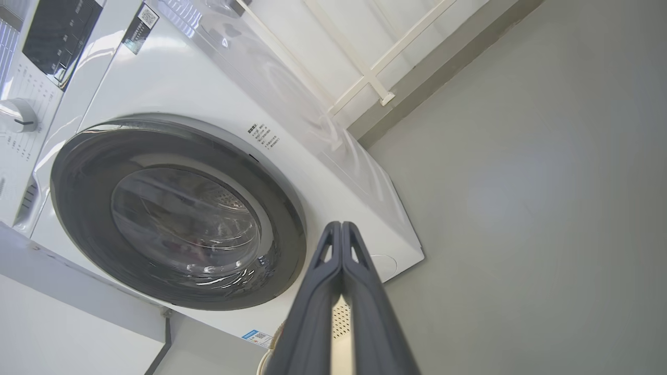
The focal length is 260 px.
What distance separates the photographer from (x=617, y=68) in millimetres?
520

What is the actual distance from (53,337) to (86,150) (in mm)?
1916

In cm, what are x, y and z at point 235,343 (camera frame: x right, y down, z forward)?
(-40.4, 64.8, 103.6)

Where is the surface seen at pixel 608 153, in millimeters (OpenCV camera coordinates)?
(491, -59, 437)

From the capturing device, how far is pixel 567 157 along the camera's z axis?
493 millimetres

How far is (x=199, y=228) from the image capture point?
0.56 metres

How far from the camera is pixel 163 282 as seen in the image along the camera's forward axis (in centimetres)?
57.4

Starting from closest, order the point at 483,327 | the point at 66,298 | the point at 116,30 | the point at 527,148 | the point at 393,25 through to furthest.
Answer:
the point at 116,30
the point at 483,327
the point at 527,148
the point at 393,25
the point at 66,298

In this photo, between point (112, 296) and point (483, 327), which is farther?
point (112, 296)

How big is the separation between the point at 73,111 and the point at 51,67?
0.07 m

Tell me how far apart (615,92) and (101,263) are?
43.96 inches

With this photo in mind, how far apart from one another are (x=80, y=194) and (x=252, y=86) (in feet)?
1.17

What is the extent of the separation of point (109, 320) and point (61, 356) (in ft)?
1.15

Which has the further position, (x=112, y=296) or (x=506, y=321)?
(x=112, y=296)

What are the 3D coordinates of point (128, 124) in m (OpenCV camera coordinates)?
(-0.298, -0.090, 0.363)

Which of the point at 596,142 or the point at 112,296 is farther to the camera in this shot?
the point at 112,296

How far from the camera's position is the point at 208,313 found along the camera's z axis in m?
0.67

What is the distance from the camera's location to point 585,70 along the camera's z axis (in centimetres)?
58.2

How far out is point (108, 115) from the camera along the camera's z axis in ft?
1.28

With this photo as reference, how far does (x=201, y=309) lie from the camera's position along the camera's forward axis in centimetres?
61.5

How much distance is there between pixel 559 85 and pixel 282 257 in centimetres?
78.3

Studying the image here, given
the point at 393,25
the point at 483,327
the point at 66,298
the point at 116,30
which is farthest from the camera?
the point at 66,298

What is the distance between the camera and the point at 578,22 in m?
0.70
